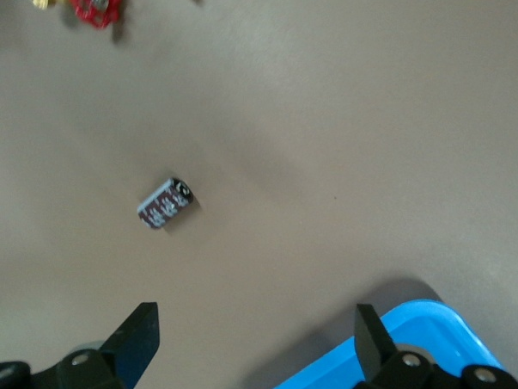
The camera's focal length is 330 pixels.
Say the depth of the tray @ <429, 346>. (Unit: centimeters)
30.5 cm

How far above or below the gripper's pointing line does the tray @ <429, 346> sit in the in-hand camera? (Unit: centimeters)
8.9 cm down

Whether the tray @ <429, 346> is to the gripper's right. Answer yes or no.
yes

